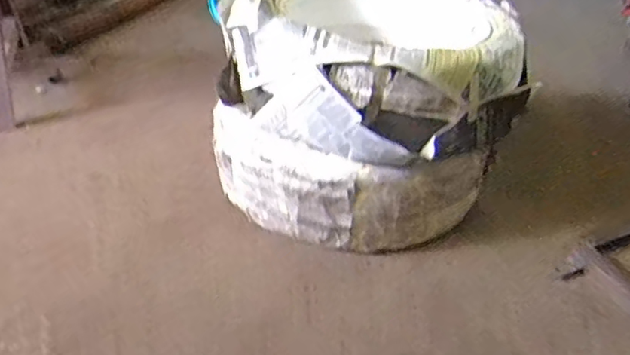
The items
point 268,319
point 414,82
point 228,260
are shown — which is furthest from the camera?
point 228,260

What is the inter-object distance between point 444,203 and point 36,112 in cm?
109.8

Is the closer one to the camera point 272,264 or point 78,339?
point 78,339

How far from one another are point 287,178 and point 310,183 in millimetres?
46

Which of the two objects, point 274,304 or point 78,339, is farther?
point 274,304

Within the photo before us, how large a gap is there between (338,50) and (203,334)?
1.692 feet

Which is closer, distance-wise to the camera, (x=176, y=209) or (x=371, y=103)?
(x=371, y=103)

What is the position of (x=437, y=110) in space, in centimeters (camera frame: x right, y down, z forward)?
(20.8, -11.4, 92.4)

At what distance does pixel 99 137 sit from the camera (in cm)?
140.7

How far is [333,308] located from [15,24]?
1285mm

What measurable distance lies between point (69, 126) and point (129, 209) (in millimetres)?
384

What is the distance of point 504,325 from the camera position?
3.294ft

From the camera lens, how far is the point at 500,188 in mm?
1200

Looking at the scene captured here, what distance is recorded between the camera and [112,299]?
1.015 meters

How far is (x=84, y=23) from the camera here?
210.8cm

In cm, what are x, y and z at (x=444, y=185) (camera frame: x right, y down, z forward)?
(25.6, 1.4, 107.8)

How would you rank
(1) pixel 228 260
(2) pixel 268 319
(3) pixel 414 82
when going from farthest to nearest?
1. (1) pixel 228 260
2. (2) pixel 268 319
3. (3) pixel 414 82

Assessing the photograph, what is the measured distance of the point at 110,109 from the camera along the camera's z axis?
1.528 m

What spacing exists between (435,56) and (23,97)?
1144 millimetres

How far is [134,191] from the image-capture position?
125.7cm

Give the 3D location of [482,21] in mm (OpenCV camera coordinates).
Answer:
(364, -338, 1164)

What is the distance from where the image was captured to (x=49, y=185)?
126.8 centimetres

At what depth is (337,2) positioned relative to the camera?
50.73 inches
